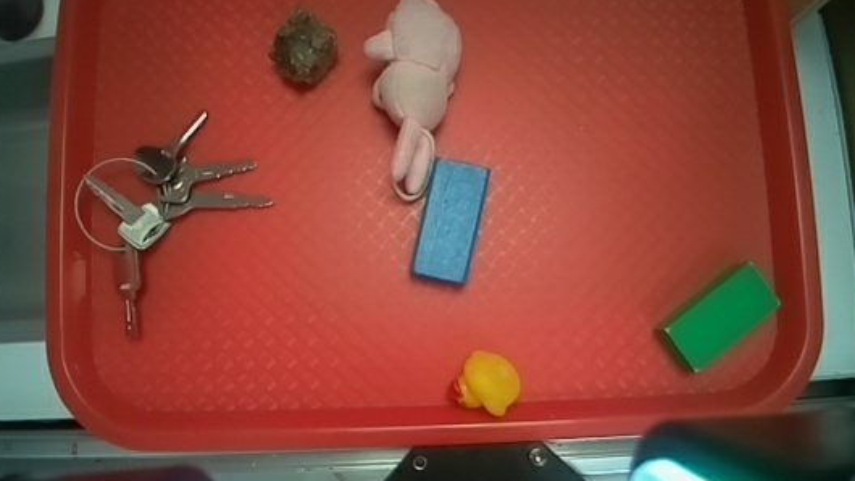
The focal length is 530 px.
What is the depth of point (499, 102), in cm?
28.6
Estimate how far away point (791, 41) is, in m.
0.28
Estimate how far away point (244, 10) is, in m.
0.28
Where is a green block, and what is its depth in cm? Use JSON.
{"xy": [720, 317], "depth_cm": 27.2}
